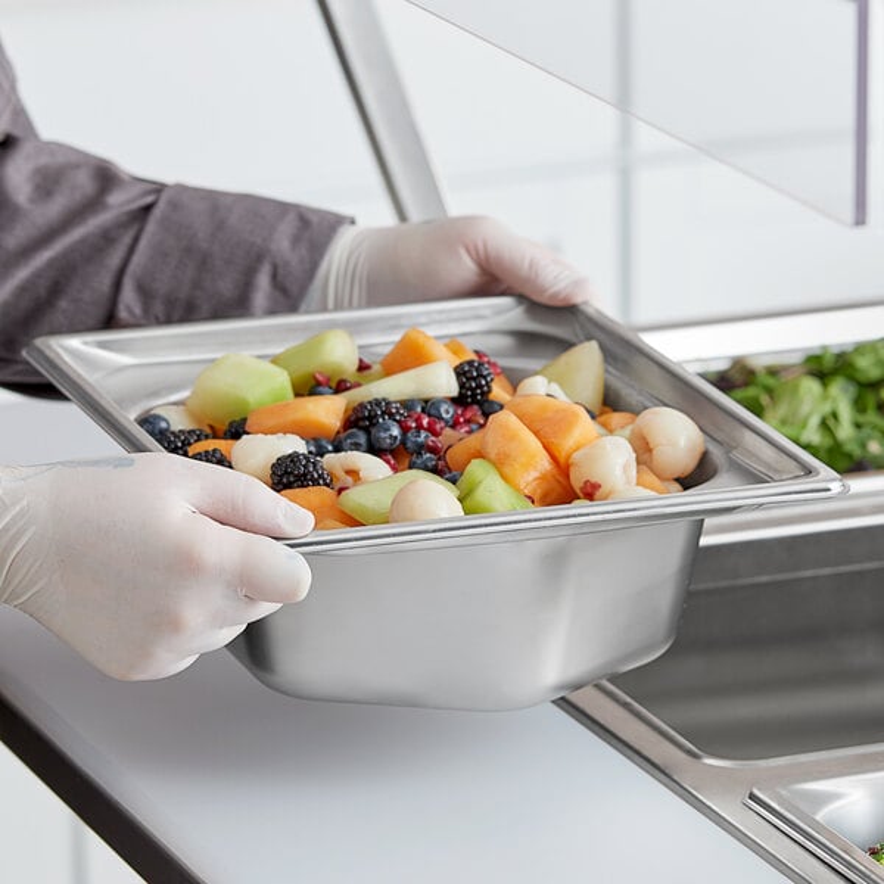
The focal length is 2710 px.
Of the blackberry seen at x=298, y=472 and the cantaloupe chunk seen at x=299, y=417, the object with the longer maximum extent is the cantaloupe chunk.
The longest visible dimension of the white fruit ball seen at x=262, y=453 is 0.1 ft.
The scene depth at the honeydew melon chunk seen at x=382, y=495 is 3.9 ft.
Of the white latex glove seen at x=439, y=267 and the white fruit ball seen at x=262, y=453, the one with the larger depth is the white latex glove.
